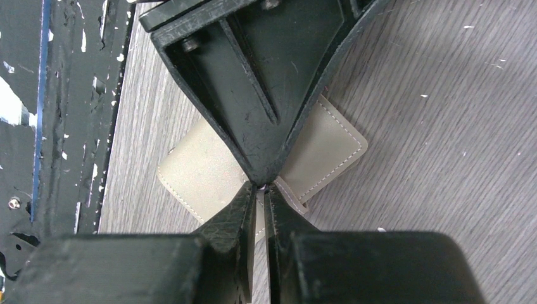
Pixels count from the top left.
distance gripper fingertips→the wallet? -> 0.037 meters
